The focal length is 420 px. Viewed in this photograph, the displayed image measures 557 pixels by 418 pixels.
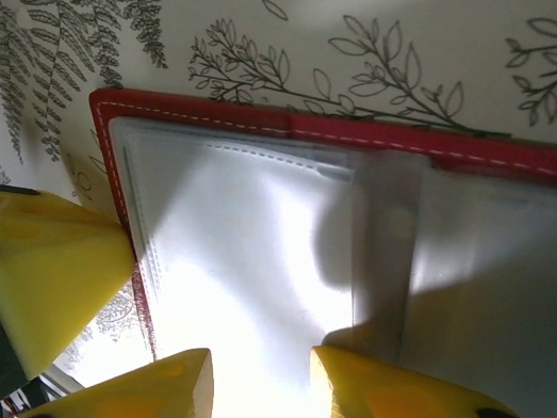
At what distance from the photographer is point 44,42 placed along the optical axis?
0.350 feet

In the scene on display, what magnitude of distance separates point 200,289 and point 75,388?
17.3cm

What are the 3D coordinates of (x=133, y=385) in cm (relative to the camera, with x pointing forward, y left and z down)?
(7.2, 2.5, 3.1)

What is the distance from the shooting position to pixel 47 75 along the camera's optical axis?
112 mm

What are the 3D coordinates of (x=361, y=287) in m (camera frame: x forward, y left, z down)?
(0.083, -0.016, 0.015)

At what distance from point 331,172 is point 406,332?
0.117 feet

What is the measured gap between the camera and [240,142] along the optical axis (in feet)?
0.274

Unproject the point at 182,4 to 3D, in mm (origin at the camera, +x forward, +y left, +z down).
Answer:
(80, 19, -40)

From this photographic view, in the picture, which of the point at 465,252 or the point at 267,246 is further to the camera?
the point at 267,246

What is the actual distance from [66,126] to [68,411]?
0.276 ft

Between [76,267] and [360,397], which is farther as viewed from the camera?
[76,267]

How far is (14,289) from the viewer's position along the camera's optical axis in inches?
3.60

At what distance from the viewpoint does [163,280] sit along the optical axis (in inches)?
4.74

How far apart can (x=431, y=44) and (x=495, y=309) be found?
45mm

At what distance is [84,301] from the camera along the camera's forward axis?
4.28 inches

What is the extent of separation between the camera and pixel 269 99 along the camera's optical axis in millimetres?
79

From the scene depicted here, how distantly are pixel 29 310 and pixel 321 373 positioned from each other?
0.069 metres

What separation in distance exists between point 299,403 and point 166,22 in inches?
3.94

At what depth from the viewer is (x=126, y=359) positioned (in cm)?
17.3

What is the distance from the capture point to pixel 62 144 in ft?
0.408

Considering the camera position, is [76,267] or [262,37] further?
[76,267]
